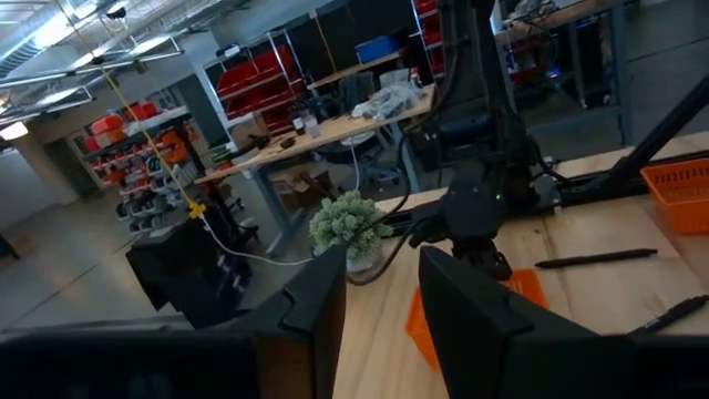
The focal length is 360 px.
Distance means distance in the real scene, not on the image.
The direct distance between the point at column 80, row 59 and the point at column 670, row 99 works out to 5.99 metres.
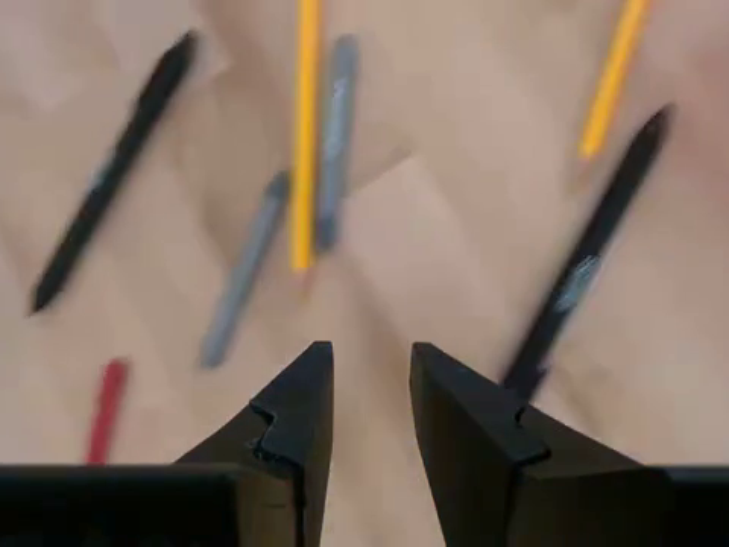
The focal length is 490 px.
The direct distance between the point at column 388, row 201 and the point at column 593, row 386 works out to 0.10 metres.
